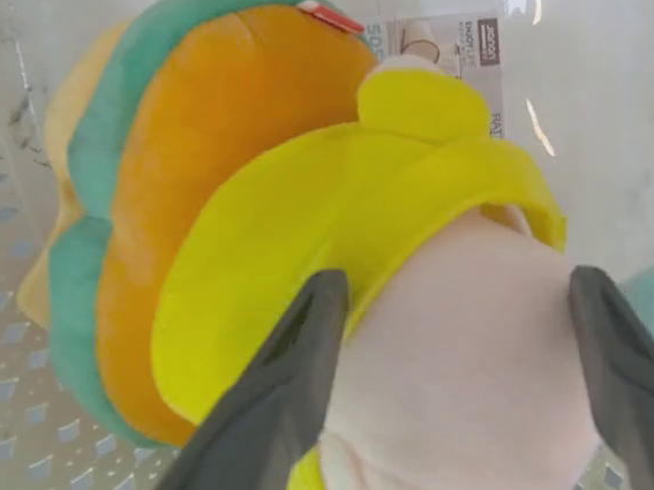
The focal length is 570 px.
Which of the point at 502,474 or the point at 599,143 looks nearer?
the point at 502,474

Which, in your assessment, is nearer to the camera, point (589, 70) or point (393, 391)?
point (393, 391)

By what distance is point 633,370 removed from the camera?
2.79 inches

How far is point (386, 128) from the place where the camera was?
12.6 cm

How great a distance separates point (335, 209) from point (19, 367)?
0.15 metres

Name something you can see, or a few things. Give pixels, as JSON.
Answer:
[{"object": "plush toy", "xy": [234, 173]}]

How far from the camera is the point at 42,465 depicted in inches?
7.97

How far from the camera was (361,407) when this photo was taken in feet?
0.35

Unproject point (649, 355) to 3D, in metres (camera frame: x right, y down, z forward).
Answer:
(0.045, 0.016, 0.073)

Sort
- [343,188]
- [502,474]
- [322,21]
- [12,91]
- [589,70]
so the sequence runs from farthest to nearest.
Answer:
[12,91]
[589,70]
[322,21]
[343,188]
[502,474]

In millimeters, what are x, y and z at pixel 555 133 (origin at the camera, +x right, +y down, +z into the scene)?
(85, -43, 203)

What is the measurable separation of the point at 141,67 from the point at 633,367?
134mm

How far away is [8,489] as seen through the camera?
0.632 feet

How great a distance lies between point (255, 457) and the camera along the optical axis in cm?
7.5

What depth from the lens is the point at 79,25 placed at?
0.732 feet

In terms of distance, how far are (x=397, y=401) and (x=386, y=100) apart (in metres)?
0.07

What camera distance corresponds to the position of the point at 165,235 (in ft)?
0.47

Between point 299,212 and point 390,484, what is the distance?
57 millimetres
